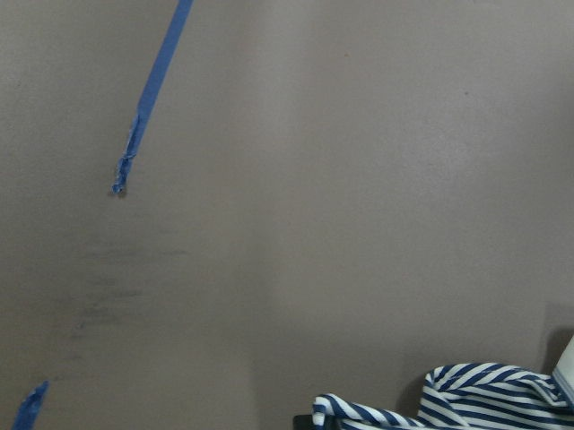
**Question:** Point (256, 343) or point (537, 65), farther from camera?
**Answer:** That's point (537, 65).

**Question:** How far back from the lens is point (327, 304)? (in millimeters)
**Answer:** Depth: 237mm.

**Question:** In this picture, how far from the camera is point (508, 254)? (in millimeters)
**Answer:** About 259mm.

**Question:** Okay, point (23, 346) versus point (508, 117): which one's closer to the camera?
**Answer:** Point (23, 346), by the look of it.

